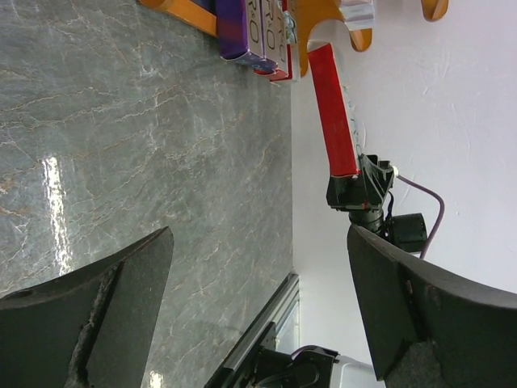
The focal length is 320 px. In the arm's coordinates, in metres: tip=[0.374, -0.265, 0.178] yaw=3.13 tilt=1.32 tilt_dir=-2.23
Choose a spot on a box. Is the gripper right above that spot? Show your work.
Box: at (239, 16)
Going straight down, the gripper lands at: (34, 223)
Offset right in the picture ≈ 0.181 m
Offset up in the picture ≈ 0.222 m
Picture right, in the arm's axes = (cos(yaw), sin(yaw)) = (cos(3.13), sin(3.13)) = (-1.000, 0.012)
Picture up, in the arm's axes = (-sin(yaw), cos(yaw)) = (-0.012, -1.000)
Move = offset right × picture right + offset up × picture up = 0.181 × (-1.000, 0.012) + 0.222 × (-0.012, -1.000) = (-0.184, -0.220) m
Target = tip + move = (0.374, -0.265) + (-0.184, -0.220) = (0.190, -0.485) m
Length of the move = √((-0.184)² + (-0.220)²) = 0.287 m
Lined up (within 0.02 m)? 0.287 ≥ 0.02, so no
